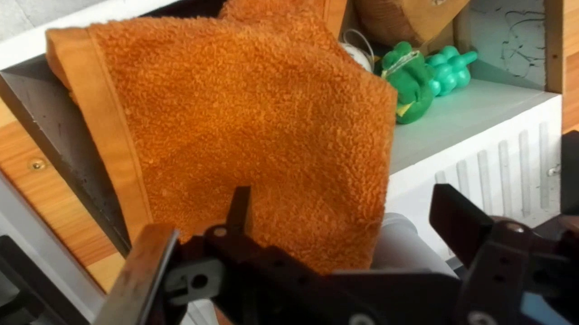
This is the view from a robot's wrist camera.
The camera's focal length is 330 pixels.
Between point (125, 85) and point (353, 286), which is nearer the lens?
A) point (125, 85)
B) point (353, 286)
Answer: B
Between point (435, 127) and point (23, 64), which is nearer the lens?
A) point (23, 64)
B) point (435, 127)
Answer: A
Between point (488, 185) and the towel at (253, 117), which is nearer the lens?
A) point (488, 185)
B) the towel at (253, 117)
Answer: B
